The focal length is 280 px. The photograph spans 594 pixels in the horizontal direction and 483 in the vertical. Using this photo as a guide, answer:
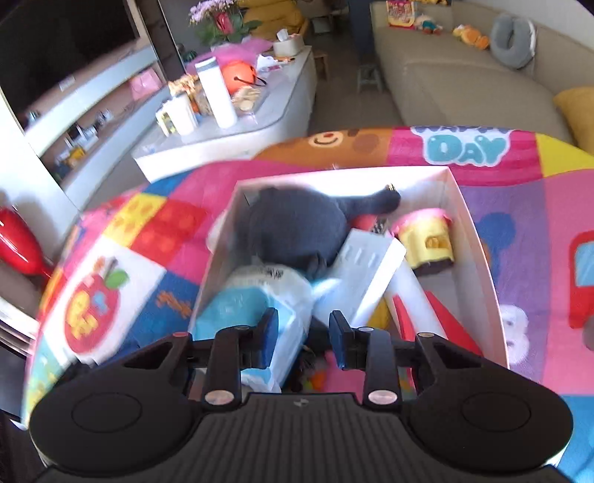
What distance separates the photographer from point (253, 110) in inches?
31.40

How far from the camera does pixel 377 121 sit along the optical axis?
1.334 m

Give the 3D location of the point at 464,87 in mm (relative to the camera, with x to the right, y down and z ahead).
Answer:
(527, -524, 660)

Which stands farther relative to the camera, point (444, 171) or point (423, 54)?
point (423, 54)

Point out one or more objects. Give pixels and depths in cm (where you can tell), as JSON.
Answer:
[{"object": "packet", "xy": [260, 308]}, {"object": "yellow-and-pink toy", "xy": [427, 242], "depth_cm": 20.3}, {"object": "box", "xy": [467, 248], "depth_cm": 18.3}, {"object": "white carton", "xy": [368, 268], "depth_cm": 18.5}]

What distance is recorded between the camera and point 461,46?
938mm

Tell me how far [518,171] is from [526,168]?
1.0 centimetres

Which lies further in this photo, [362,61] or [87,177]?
[362,61]

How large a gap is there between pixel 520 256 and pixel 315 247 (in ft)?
0.616

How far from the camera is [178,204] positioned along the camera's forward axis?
36.8cm

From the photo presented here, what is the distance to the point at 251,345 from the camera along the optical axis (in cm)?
9.4

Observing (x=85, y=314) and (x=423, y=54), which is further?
(x=423, y=54)

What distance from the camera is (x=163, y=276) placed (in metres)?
0.293

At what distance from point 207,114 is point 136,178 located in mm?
1045

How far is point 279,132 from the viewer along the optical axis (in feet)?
2.473

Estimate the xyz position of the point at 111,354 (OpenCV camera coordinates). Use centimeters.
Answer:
(-21.4, 11.7, 24.2)

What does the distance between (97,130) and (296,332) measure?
2.689 meters

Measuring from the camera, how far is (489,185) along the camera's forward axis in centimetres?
24.5
